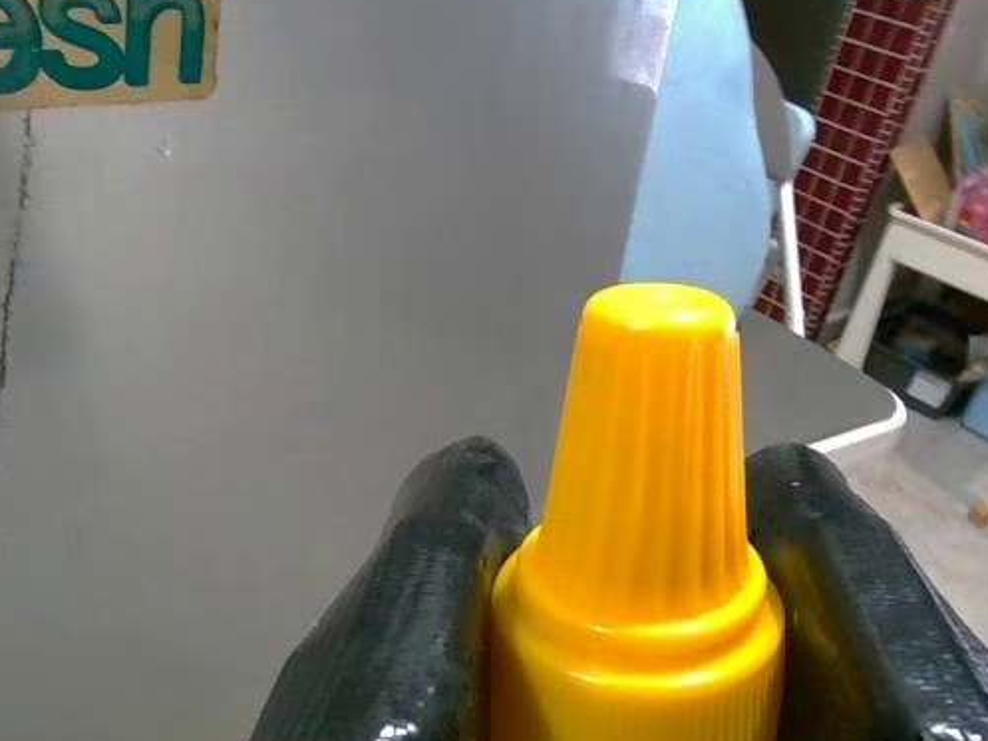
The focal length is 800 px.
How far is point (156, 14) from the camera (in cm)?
22.7
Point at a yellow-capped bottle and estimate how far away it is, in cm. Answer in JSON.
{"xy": [639, 591], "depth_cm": 6.6}
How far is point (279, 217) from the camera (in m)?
0.291
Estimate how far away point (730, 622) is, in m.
0.067
